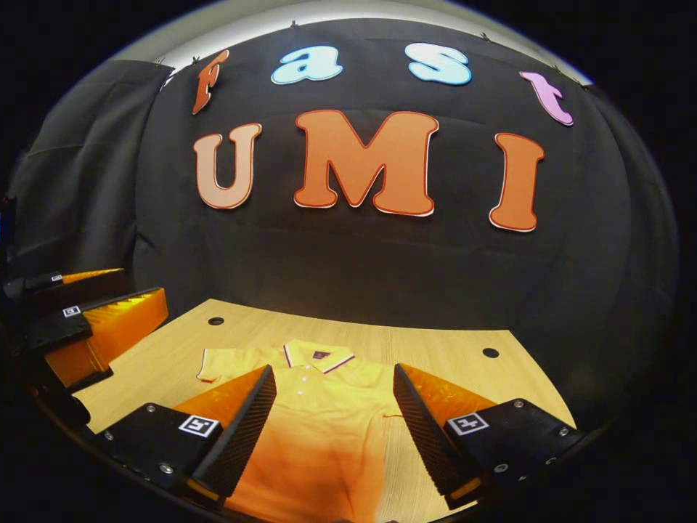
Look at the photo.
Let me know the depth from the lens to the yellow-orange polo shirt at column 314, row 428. 26.8 cm
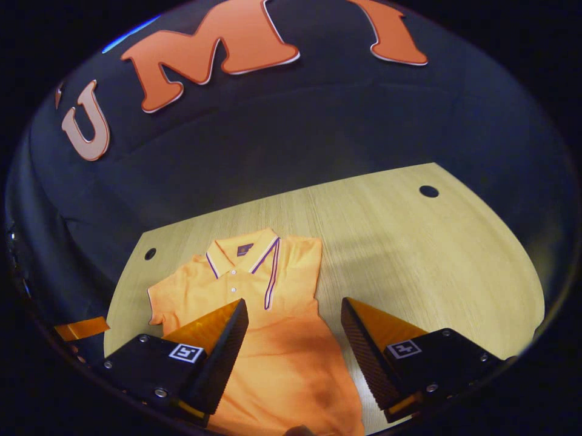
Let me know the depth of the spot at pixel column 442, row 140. 40.6 cm
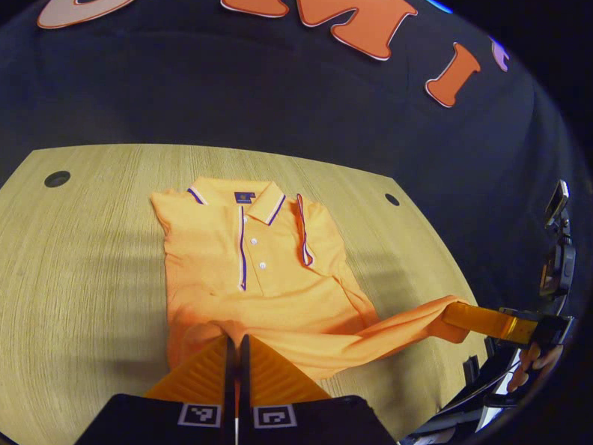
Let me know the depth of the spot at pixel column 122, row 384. 13.7 cm
